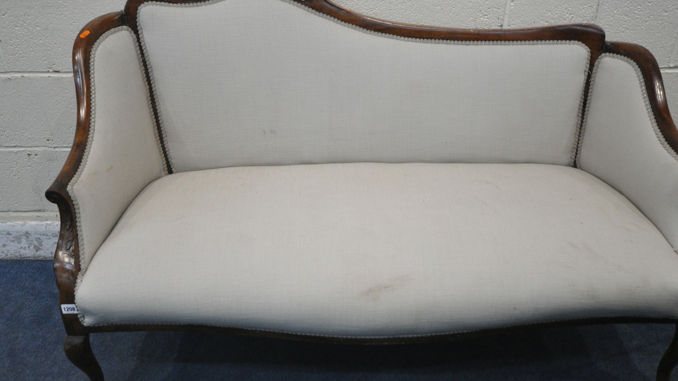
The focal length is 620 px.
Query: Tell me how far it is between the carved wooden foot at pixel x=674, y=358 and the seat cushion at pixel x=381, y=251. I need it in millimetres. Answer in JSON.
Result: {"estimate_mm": 696}
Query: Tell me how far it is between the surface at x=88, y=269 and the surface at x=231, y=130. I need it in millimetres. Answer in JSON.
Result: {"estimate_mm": 521}
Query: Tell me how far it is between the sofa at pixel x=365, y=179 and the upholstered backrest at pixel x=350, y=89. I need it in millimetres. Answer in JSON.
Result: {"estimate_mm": 238}
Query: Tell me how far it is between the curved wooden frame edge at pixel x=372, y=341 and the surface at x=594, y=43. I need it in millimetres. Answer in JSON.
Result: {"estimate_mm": 944}
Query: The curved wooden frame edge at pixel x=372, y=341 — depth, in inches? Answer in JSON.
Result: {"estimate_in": 50.1}
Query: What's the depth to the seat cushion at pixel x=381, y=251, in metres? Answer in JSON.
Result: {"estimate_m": 1.294}
